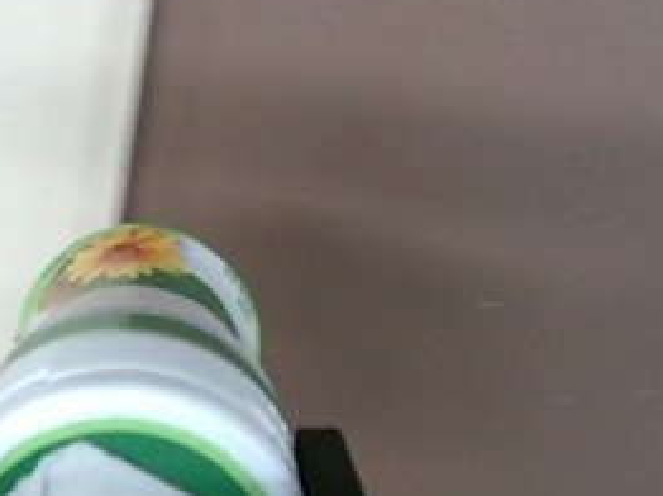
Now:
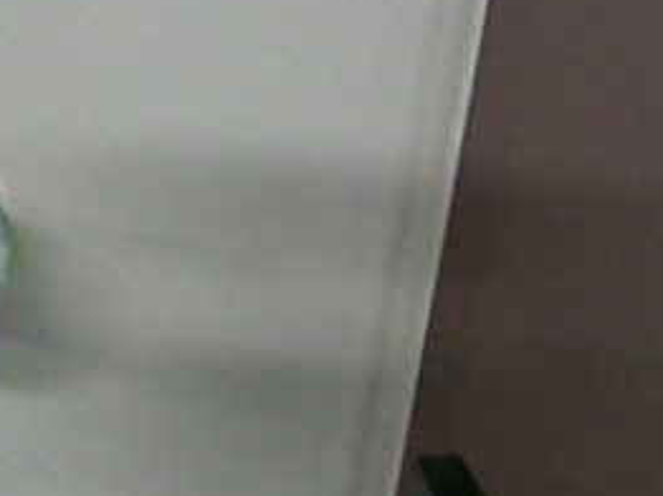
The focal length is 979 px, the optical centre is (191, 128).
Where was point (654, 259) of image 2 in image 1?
[348, 273]
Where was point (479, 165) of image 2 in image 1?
[163, 176]
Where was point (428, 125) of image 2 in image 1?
[105, 135]
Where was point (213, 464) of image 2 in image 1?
out of view
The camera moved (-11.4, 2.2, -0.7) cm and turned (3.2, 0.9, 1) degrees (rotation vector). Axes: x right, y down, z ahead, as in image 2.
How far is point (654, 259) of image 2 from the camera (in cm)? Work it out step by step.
Match in image 1: (348, 273)
Lens distortion: small
Corrected for the turn = (348, 273) rotated by (-3.2, -0.9, -1) degrees = (337, 326)
Shift in x = 337 - 654 = -317 px
Pixels from centre = 337 - 191 = 146 px
Depth = (focal length × move right - pixels from centre × move ahead) / shift = (979 × (-11.4) - 146 × (-0.7)) / (-317) = (-11160.6 - (-102.2)) / (-317) = -11058.4 / (-317) = 34.9 cm
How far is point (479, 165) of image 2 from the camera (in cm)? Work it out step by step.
Match in image 1: (163, 176)
Lens distortion: small
Corrected for the turn = (163, 176) rotated by (-3.2, -0.9, -1) degrees = (149, 232)
Shift in x = 149 - 479 = -330 px
Pixels from centre = 149 - 191 = -42 px
Depth = (focal length × move right - pixels from centre × move ahead) / shift = (979 × (-11.4) - (-42) × (-0.7)) / (-330) = (-11160.6 - 29.4) / (-330) = -11190 / (-330) = 33.9 cm
